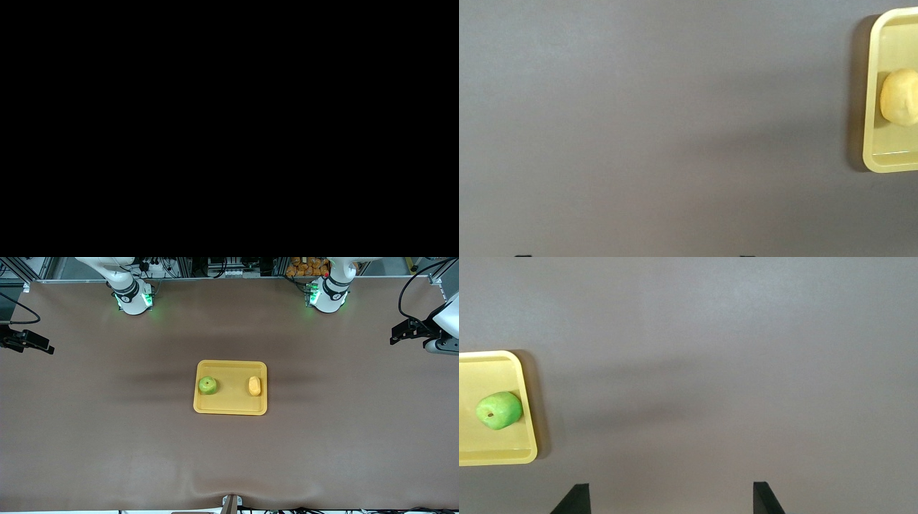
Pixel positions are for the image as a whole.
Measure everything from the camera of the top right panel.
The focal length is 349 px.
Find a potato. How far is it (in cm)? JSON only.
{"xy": [903, 96], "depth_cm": 53.0}
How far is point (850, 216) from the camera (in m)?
0.63
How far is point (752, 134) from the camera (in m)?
0.59
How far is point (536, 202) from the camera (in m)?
0.63
